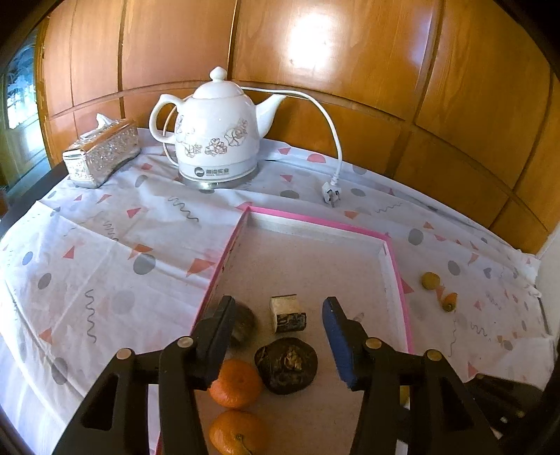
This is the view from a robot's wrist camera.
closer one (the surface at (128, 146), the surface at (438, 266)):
The surface at (438, 266).
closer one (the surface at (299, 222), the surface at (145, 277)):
The surface at (145, 277).
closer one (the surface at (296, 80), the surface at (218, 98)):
The surface at (218, 98).
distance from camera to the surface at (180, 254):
233 mm.
